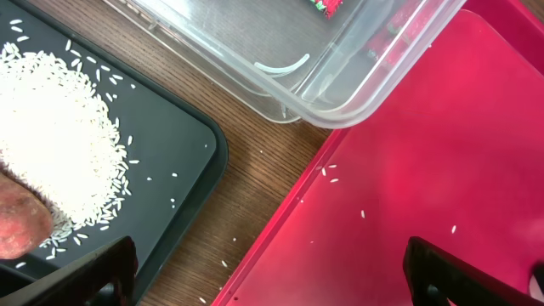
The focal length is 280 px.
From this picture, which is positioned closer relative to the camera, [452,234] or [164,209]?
[164,209]

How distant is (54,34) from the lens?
175 millimetres

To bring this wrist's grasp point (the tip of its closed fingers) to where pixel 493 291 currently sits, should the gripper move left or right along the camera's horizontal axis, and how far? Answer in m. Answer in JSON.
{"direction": "right", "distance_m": 0.049}

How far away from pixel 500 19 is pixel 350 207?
0.177m

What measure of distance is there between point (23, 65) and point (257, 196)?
177 mm

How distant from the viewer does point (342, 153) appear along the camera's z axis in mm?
210

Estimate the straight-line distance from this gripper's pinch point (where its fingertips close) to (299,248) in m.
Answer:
0.133

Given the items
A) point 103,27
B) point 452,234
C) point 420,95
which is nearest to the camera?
point 103,27

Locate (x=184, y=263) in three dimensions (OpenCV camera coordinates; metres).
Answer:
(-0.069, 0.086, 0.214)

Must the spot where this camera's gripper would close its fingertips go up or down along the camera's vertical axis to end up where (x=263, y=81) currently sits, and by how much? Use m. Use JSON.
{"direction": "up", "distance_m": 0.058}

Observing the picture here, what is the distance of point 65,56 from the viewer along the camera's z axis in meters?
0.178

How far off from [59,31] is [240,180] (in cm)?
15.3

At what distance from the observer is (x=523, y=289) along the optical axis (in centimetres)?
25.3

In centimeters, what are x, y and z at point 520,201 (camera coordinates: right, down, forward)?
(21.4, 4.2, 23.6)

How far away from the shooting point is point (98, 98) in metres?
0.184

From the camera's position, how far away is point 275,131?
0.205 meters

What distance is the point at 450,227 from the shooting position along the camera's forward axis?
23.2 centimetres

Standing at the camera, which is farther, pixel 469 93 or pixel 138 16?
pixel 469 93

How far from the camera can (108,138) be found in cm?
18.9

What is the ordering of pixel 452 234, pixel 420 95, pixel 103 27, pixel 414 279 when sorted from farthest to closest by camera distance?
1. pixel 452 234
2. pixel 420 95
3. pixel 103 27
4. pixel 414 279

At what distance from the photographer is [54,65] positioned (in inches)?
6.99

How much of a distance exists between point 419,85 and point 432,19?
0.399 feet

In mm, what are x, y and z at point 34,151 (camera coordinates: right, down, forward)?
(-161, -1, 184)

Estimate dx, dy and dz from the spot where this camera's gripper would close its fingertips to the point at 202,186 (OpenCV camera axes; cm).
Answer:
(-5.1, -1.0, 10.7)

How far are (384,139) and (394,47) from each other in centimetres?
11.8

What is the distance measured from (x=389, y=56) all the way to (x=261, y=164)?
12.5 cm

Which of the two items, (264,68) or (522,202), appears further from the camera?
(522,202)
